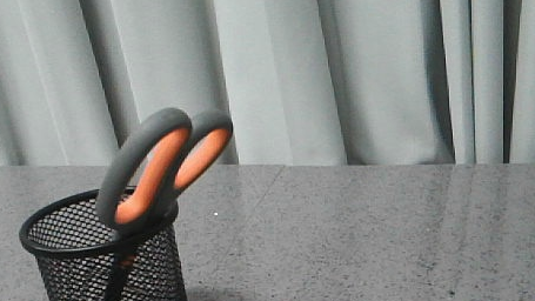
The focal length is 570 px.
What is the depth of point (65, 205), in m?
0.36
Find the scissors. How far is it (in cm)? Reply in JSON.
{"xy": [167, 133], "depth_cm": 25.4}
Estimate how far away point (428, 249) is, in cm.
45.2
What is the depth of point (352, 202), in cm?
54.9
